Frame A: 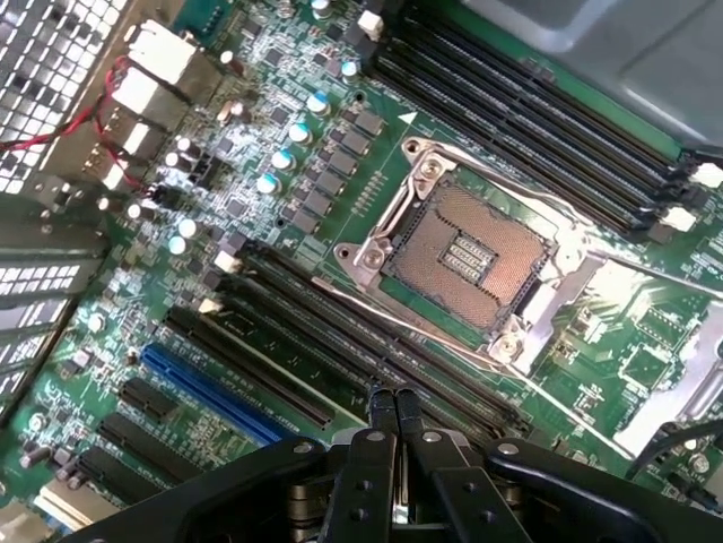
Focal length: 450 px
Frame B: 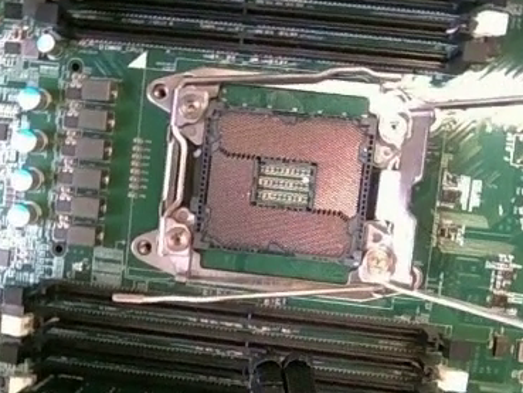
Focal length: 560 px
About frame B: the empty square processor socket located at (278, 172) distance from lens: 19.6 centimetres.
